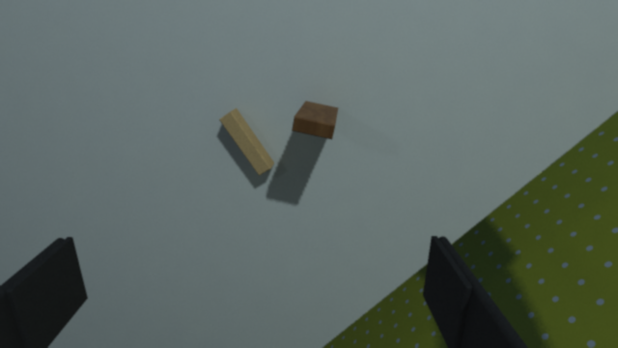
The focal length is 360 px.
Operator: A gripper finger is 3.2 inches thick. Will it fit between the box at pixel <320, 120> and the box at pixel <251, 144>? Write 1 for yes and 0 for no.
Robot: 0
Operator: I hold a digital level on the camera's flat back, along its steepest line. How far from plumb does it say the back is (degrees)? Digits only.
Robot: 69
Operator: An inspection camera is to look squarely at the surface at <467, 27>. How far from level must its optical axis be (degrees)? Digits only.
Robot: 90
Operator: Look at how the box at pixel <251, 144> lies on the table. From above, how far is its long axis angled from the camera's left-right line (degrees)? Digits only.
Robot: 57
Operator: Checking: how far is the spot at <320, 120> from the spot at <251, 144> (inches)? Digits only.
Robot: 3.3
